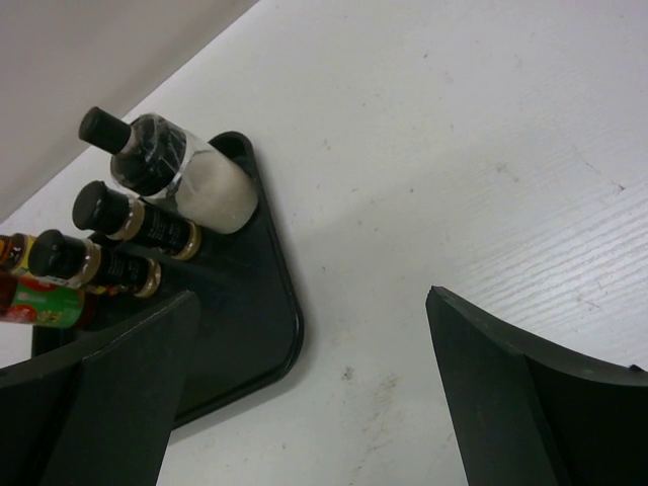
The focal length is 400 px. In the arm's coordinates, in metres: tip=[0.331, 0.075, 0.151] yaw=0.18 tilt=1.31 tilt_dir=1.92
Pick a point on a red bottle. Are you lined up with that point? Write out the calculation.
Red bottle: pixel (30, 301)
Where the gripper would land if lowered vertically: (426, 343)
Offset right in the picture ≈ -0.361 m
Offset up in the picture ≈ 0.060 m
Picture right, in the arm's axes = (cos(yaw), sin(yaw)) = (cos(0.18), sin(0.18)) = (0.984, 0.179)
Picture up, in the arm's axes = (-sin(yaw), cos(yaw)) = (-0.179, 0.984)
Move = offset right × picture right + offset up × picture up = -0.361 × (0.984, 0.179) + 0.060 × (-0.179, 0.984) = (-0.366, -0.006) m
Target = tip + move = (0.331, 0.075) + (-0.366, -0.006) = (-0.035, 0.069) m
Length of the move = √((-0.366)² + (-0.006)²) = 0.366 m
Lined up (within 0.02 m)? 0.366 ≥ 0.02, so no
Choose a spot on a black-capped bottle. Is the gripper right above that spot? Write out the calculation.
Black-capped bottle: pixel (77, 260)
Where the gripper would land if lowered vertically: (426, 343)
Offset right in the picture ≈ -0.258 m
Offset up in the picture ≈ 0.077 m
Picture right, in the arm's axes = (cos(yaw), sin(yaw)) = (cos(0.18), sin(0.18)) = (0.984, 0.179)
Picture up, in the arm's axes = (-sin(yaw), cos(yaw)) = (-0.179, 0.984)
Move = offset right × picture right + offset up × picture up = -0.258 × (0.984, 0.179) + 0.077 × (-0.179, 0.984) = (-0.268, 0.030) m
Target = tip + move = (0.331, 0.075) + (-0.268, 0.030) = (0.063, 0.105) m
Length of the move = √((-0.268)² + 0.030²) = 0.270 m
Lined up (within 0.02 m)? 0.270 ≥ 0.02, so no
